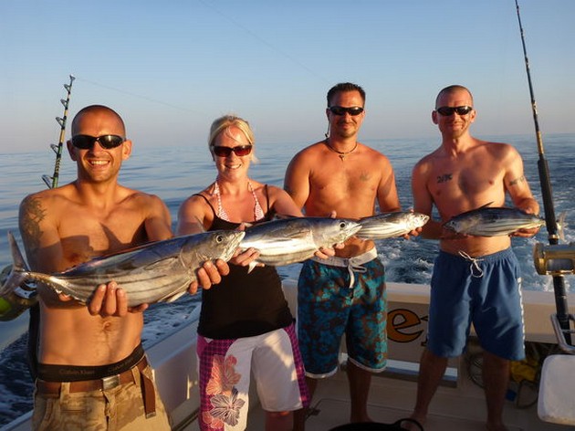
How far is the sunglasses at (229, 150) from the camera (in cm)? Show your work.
Endpoints: (212, 151), (251, 150)
Real span: about 14.9 cm
Span in pixels = sqrt((251 - 212)^2 + (151 - 150)^2) = 39 px
Focal length: about 460 px
Depth = focal length * real span / span in pixels = 460 * 14.9 / 39 = 175.7 cm
